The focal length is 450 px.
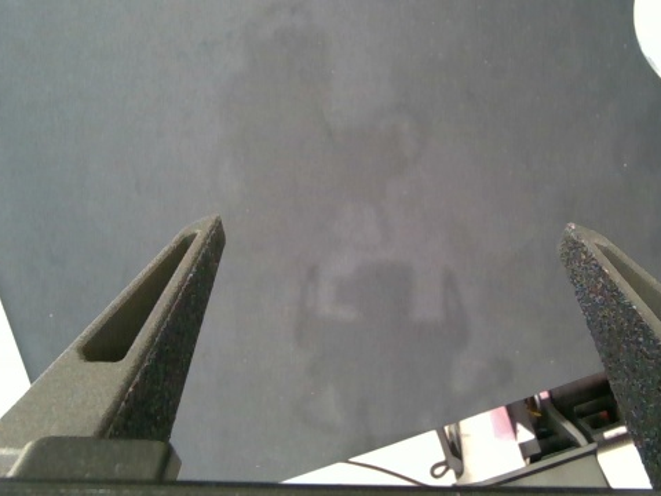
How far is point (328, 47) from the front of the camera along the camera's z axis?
13.73 inches

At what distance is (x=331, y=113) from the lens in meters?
0.351

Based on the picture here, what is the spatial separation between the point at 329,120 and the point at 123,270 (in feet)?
0.670

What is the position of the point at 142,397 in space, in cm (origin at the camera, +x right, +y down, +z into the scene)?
(-3.2, 2.5, 7.8)

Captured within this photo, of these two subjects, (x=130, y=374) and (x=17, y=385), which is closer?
(x=130, y=374)

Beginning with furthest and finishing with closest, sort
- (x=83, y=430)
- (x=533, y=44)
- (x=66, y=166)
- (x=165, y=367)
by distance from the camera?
(x=66, y=166) → (x=533, y=44) → (x=165, y=367) → (x=83, y=430)

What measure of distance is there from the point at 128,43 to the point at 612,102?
0.382 meters

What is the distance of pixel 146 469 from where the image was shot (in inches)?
2.36

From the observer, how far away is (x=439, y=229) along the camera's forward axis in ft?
1.135

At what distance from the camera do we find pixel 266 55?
1.160 feet

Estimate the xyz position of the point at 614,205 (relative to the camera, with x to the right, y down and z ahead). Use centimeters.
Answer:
(22.0, -3.3, 33.2)

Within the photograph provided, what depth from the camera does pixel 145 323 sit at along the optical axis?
87 mm

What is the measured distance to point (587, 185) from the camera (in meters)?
0.333

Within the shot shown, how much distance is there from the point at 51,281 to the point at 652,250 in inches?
18.77

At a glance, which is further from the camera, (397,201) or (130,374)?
(397,201)

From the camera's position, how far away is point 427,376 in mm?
350

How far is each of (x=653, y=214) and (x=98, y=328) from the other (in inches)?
15.10

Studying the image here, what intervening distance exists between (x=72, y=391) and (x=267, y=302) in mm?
289

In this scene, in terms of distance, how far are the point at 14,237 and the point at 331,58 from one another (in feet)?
0.962

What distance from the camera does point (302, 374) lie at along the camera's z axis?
359 mm

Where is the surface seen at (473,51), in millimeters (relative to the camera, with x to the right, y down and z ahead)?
(110, -152, 338)

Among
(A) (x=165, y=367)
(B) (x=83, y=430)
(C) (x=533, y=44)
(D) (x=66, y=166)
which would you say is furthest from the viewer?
(D) (x=66, y=166)

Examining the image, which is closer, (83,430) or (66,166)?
(83,430)
